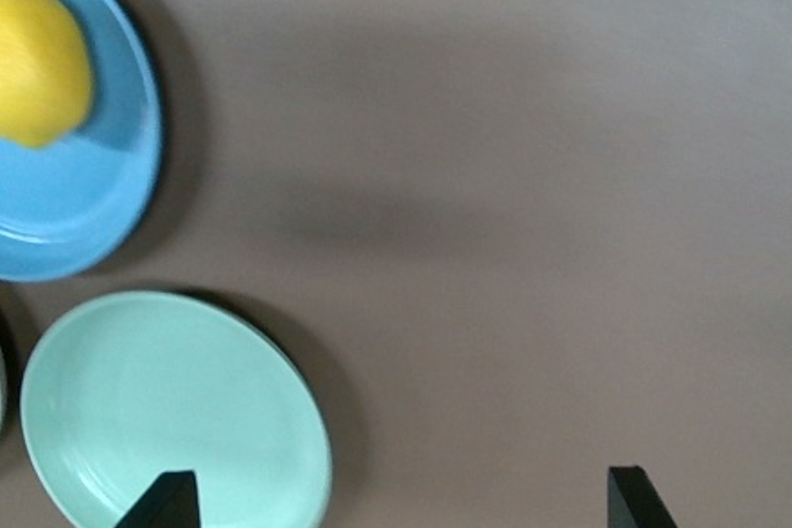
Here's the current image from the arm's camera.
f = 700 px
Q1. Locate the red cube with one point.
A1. I don't see a red cube.

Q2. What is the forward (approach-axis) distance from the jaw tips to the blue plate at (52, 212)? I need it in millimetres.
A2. Around 243mm

